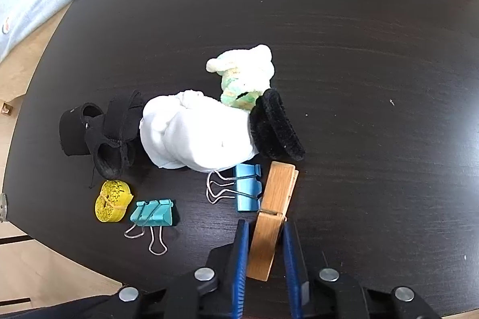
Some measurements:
Is the wooden clothespin less wide than 30mm?
A: Yes
B: No

A

If the blue binder clip seen at 247,181 had to go to where the wooden clothespin seen at 283,175 is, what would the move be in the camera's left/right, up/down and forward/back directions? Answer in mm.

Right 18mm, up 3mm, back 6mm

